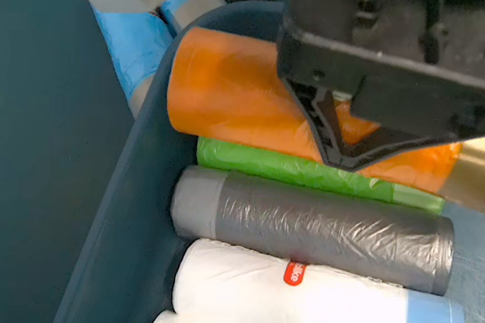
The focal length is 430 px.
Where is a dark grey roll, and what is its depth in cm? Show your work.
Location: (375, 239)
Edge pixels: (174, 194), (453, 258)
Size in pixels = sqrt((453 - 174)**2 + (258 - 194)**2) = 286 px
Actual size ~ 15.4 cm
Depth = focal length * actual size / size in pixels = 430 * 15.4 / 286 = 23.2 cm
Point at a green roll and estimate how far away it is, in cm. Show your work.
Location: (219, 156)
Edge pixels: (197, 150), (444, 201)
Size in pixels = sqrt((444 - 197)**2 + (201 - 150)**2) = 252 px
Actual size ~ 14.4 cm
Depth = focal length * actual size / size in pixels = 430 * 14.4 / 252 = 24.6 cm
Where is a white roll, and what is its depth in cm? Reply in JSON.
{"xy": [323, 312], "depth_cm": 21.4}
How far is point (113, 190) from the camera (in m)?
0.226
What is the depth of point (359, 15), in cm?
9.4
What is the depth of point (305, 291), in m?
0.220
